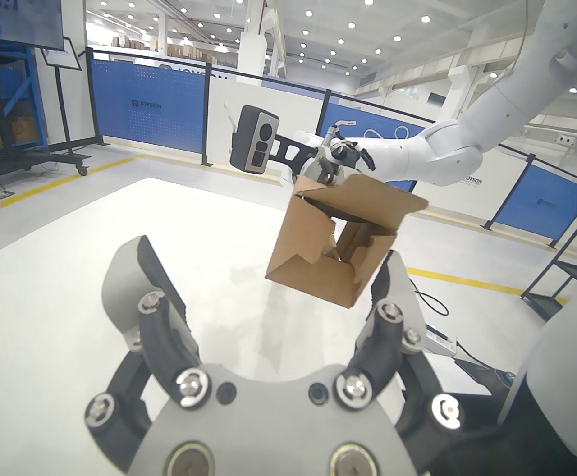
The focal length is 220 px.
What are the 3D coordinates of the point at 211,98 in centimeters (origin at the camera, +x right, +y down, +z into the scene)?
(-78.6, -176.4, 258.5)

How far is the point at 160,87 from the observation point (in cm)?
254.0

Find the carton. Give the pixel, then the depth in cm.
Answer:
(315, 253), 16.5 cm

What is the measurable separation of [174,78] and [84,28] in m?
1.18

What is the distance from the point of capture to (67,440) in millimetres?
151

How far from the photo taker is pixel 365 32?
4.23m

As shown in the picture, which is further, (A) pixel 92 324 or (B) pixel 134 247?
(A) pixel 92 324

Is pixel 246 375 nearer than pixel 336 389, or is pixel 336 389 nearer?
pixel 336 389

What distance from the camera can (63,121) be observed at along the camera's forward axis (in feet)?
6.99

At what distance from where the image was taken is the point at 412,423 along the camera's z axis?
2.39 inches

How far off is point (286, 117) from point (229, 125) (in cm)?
74.2

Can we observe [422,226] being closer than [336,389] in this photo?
No

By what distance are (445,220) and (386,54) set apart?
176.02 inches

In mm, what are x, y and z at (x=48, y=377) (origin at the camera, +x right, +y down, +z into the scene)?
(-217, 130, 184)

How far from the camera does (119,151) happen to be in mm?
2839

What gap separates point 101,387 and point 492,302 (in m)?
2.28

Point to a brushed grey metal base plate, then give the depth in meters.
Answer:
(270,432), 0.051 meters

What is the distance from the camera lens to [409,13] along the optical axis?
348.7cm

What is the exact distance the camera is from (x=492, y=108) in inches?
12.78
